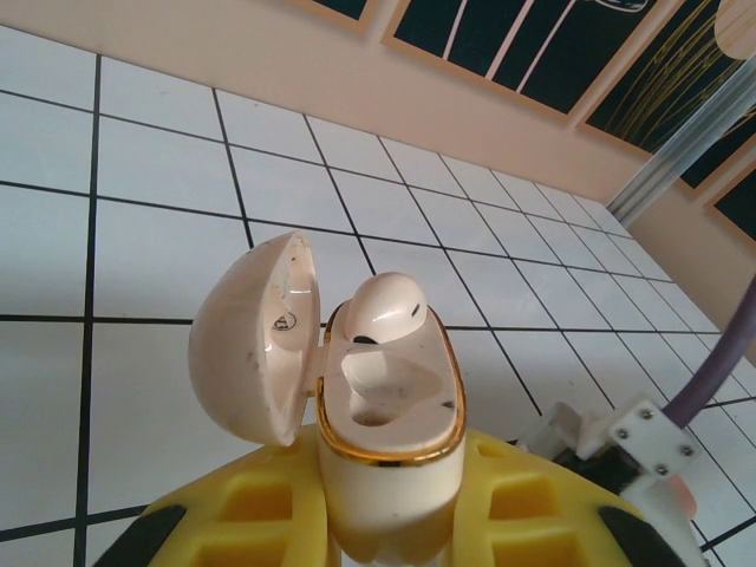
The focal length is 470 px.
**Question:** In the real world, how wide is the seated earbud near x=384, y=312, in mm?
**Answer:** I'd say 15 millimetres.

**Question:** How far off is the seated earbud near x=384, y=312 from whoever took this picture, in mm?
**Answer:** The camera is 83 millimetres from the seated earbud near x=384, y=312.

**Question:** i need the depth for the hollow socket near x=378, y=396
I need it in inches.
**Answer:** Depth: 2.9 inches.

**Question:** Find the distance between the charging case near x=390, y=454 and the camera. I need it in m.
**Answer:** Close to 0.059 metres.

